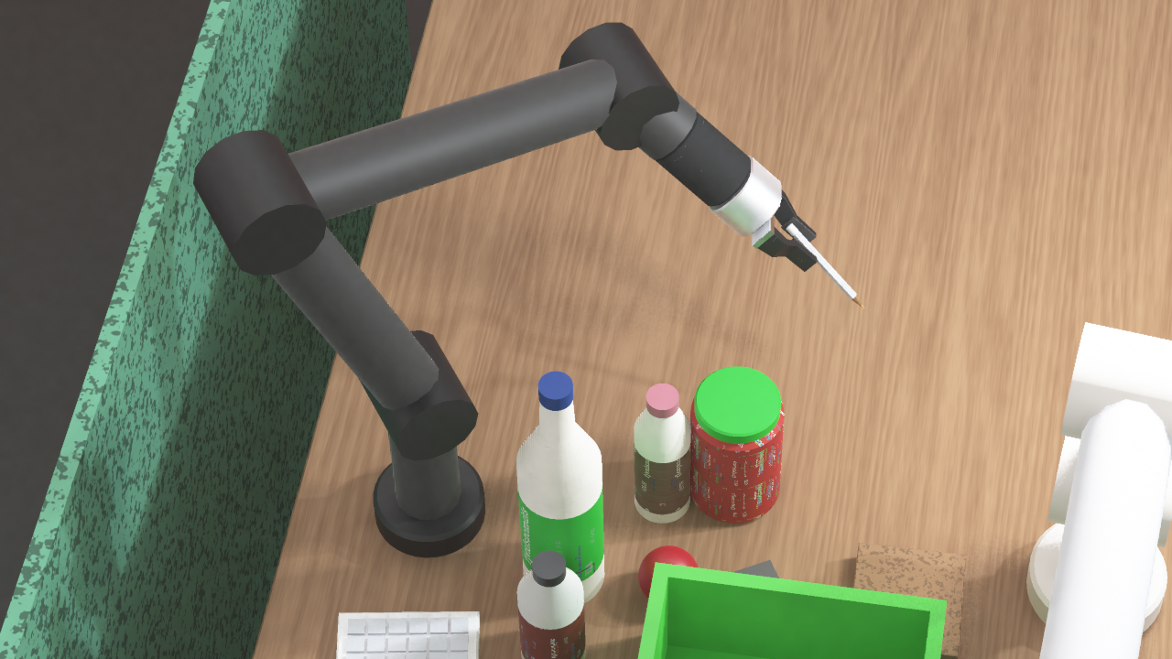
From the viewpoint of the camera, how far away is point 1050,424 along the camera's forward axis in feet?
9.66

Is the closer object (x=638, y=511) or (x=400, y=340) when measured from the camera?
(x=400, y=340)

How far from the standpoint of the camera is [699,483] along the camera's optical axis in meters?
2.85

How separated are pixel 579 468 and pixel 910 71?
2.493 feet

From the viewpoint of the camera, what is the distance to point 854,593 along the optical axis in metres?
2.69

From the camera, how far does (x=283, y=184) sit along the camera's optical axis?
240.7 cm

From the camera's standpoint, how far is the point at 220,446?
333.3 centimetres

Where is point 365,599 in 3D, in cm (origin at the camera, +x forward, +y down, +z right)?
(283.9, 25.1, -20.5)

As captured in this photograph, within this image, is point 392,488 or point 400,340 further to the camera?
point 392,488

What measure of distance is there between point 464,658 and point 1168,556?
26.20 inches

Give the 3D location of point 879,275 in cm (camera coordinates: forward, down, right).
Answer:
(305.7, -5.4, 29.4)

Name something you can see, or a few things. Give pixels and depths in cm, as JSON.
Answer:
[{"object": "pencil", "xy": [825, 265], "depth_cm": 286.6}]

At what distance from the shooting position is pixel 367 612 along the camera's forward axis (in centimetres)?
281.5

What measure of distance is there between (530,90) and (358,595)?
0.52 meters

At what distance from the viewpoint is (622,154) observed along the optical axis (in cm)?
315.9

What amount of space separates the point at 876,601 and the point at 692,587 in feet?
0.54

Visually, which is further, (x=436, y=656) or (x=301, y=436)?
(x=301, y=436)

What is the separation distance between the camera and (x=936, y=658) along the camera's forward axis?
2.65 m
